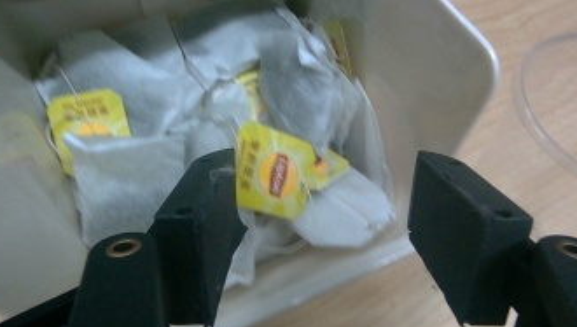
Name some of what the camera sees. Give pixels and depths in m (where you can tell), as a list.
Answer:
- yellow-tagged tea bag (273, 172)
- open box (444, 44): 0.112 m

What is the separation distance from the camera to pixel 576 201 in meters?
0.209

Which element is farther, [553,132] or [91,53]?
[553,132]

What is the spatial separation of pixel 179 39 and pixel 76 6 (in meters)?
0.043

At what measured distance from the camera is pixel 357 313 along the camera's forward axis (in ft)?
0.585

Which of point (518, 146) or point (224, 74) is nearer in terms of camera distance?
point (224, 74)

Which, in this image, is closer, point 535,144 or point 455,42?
point 455,42

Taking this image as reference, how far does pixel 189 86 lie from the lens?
0.525 ft

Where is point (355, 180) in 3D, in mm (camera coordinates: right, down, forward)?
(27, 7, 154)

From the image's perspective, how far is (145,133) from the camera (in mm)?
155

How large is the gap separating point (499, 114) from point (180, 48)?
0.647 feet

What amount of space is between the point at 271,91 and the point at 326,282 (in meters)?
0.096

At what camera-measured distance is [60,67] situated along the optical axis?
0.152 m

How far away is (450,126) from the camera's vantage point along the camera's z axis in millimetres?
123

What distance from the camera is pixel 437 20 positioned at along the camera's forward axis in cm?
11.1

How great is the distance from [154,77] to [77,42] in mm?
33

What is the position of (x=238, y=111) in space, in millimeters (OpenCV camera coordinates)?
(-21, -22, 160)

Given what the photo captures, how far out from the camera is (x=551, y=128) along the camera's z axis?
0.776 feet
